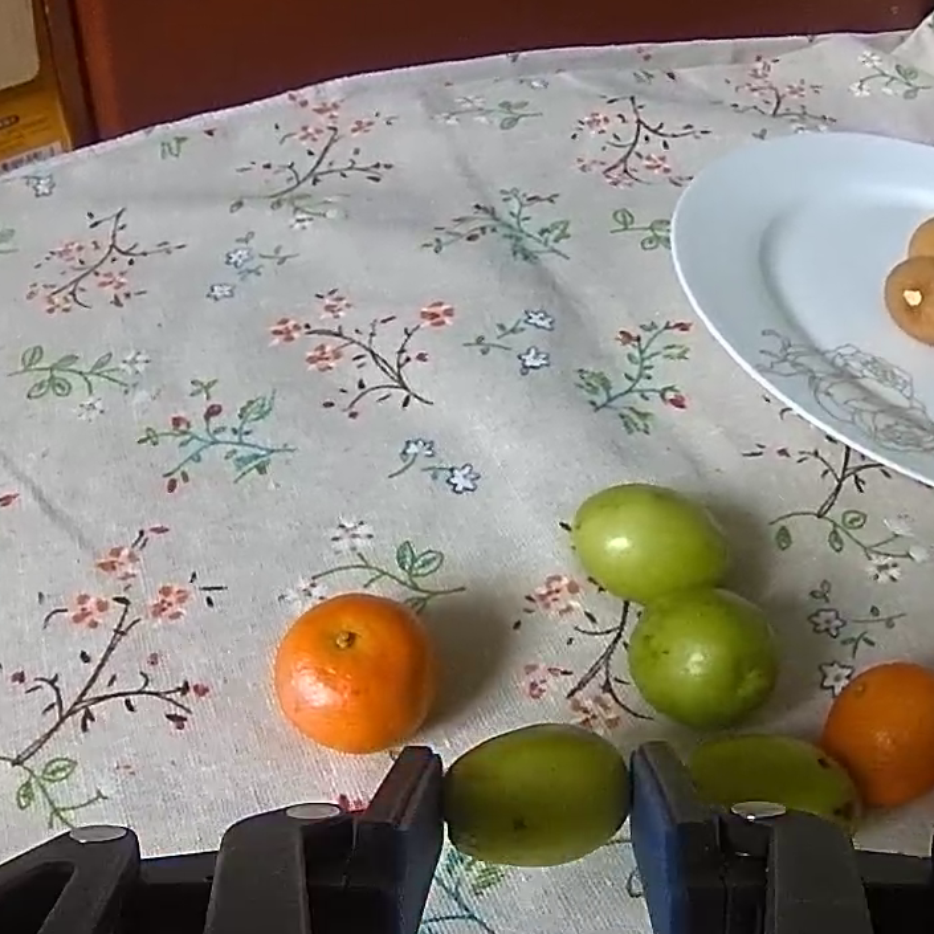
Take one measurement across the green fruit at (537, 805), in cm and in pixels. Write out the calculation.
True size ≈ 2.2 cm
Edge pixels: (537, 725), (537, 865)
Size in the image = 865 - 725 = 140 px
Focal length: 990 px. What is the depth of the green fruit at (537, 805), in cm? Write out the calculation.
Distance from the camera = focal length × true size / size in the image = 990 × 2.2 / 140 = 15.6 cm
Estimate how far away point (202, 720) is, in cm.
20.3
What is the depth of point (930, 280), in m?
0.284
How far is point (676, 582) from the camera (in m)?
0.218
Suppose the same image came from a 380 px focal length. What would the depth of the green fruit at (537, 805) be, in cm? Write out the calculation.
Distance from the camera = focal length × true size / size in the image = 380 × 2.2 / 140 = 6.0 cm
